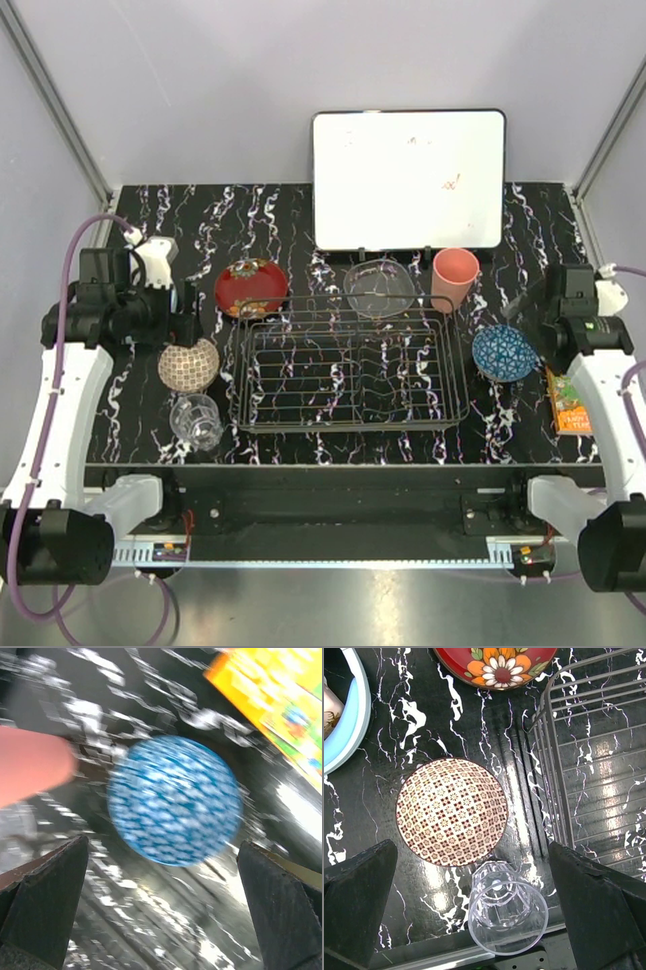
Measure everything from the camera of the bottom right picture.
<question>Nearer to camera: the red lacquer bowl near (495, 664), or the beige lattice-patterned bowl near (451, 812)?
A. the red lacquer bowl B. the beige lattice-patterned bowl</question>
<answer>B. the beige lattice-patterned bowl</answer>
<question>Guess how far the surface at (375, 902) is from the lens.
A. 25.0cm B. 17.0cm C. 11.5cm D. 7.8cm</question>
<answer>C. 11.5cm</answer>
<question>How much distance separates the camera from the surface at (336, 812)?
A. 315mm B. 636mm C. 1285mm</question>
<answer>A. 315mm</answer>
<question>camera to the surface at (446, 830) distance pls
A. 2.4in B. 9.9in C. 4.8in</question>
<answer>B. 9.9in</answer>
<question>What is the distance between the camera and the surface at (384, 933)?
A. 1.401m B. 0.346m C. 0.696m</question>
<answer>B. 0.346m</answer>
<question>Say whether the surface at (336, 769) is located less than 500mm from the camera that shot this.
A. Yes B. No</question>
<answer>A. Yes</answer>
